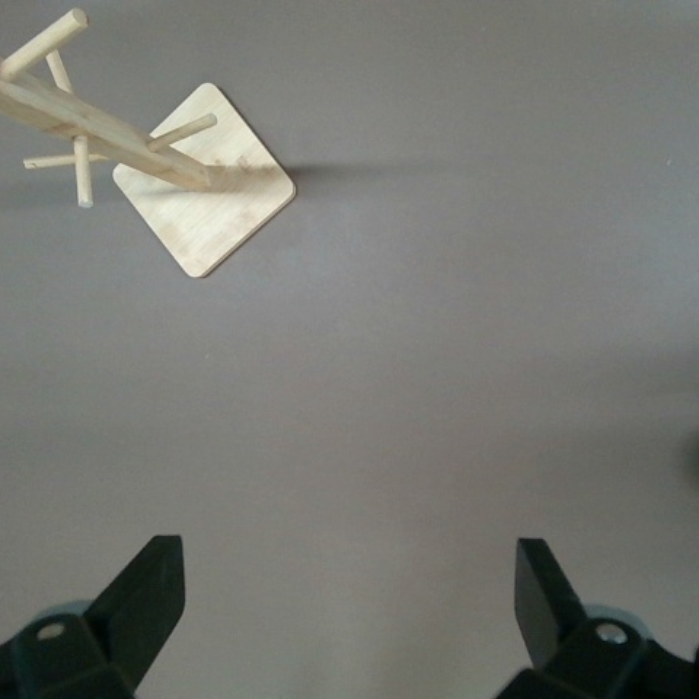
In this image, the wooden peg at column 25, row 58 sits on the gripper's left.
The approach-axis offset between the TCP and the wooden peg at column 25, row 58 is 0.182 m.
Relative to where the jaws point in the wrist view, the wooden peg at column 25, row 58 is 0.221 m up.
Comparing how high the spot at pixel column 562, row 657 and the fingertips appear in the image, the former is lower.
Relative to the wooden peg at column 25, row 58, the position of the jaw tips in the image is lower.
